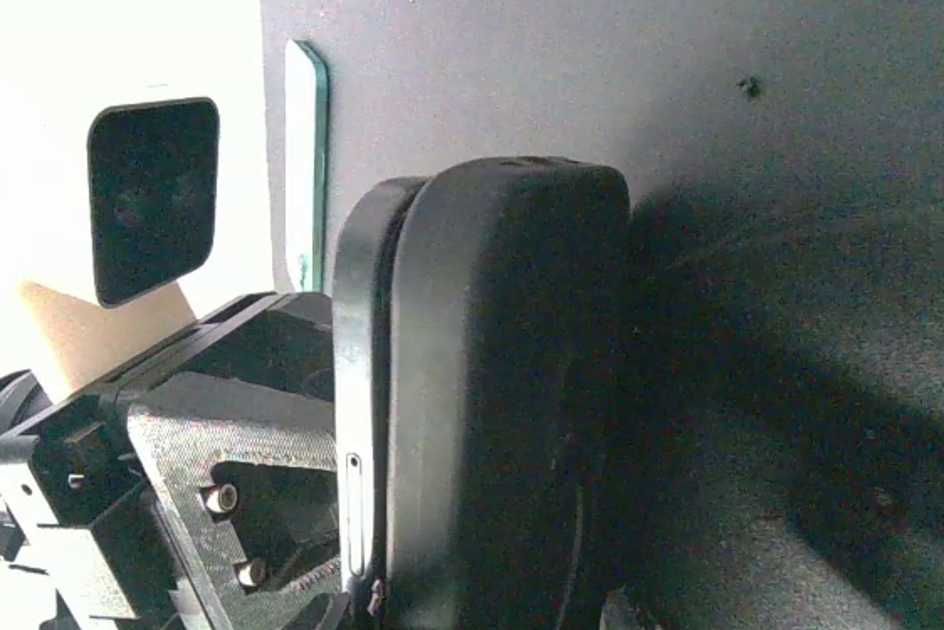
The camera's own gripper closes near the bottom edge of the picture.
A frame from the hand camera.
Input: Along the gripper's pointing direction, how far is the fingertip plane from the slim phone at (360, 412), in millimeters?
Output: 9
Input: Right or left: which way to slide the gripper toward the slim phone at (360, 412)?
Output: left
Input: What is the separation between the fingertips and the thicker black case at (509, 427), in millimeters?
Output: 31
